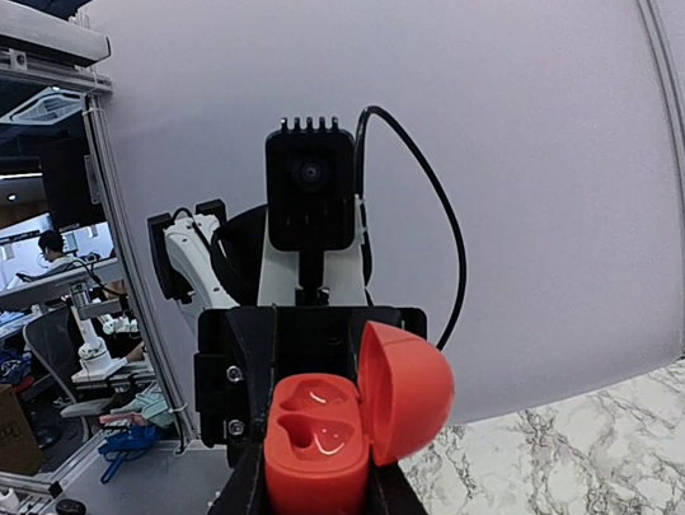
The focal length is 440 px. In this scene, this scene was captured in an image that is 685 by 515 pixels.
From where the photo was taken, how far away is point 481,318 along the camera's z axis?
28.27 inches

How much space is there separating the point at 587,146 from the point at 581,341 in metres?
0.340

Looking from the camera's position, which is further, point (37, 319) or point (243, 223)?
point (37, 319)

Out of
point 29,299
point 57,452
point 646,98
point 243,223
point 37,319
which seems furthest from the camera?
point 57,452

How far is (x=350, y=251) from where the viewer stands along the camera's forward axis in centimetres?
18.7

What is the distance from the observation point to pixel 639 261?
668mm

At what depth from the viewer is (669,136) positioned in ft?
2.020

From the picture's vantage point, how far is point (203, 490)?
63.3 centimetres

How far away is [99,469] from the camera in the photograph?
2.357 ft

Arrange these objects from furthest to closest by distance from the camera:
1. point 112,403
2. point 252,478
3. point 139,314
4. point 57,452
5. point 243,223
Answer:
point 57,452
point 112,403
point 139,314
point 243,223
point 252,478

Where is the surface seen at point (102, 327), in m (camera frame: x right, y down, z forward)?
(-0.769, 0.233, 1.254)

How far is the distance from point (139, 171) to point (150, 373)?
748mm

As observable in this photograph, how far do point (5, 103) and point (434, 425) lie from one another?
5007mm

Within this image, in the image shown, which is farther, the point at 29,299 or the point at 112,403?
the point at 112,403

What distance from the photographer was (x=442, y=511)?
1.622 ft

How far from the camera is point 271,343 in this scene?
0.507ft

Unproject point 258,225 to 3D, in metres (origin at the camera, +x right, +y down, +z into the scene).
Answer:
(-0.049, -0.018, 0.252)

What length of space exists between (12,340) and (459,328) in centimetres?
344.2

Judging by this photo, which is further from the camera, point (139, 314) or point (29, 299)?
point (29, 299)

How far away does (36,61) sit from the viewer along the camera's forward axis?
0.501 m

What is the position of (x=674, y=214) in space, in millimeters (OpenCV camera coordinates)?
(610, -71, 644)

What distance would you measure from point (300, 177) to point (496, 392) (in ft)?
2.297

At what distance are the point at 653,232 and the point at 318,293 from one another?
2.428ft
